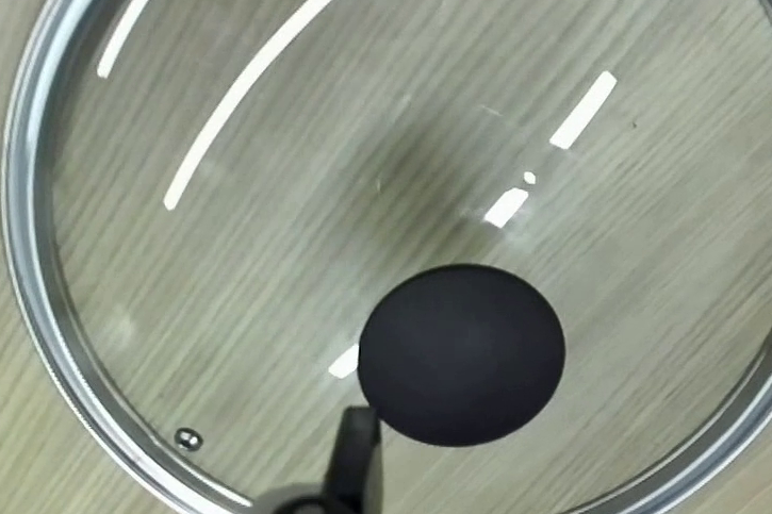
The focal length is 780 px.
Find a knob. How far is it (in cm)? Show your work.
Pixel: (461, 354)
Endpoints: (358, 355), (564, 355)
Apparent size = 564 − 358 = 206 px
True size ≈ 5.7 cm
Distance = focal length × true size ÷ apparent size = 780 × 5.7 ÷ 206 = 21.6 cm
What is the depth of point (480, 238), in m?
0.274
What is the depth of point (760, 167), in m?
0.269
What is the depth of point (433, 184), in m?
0.263
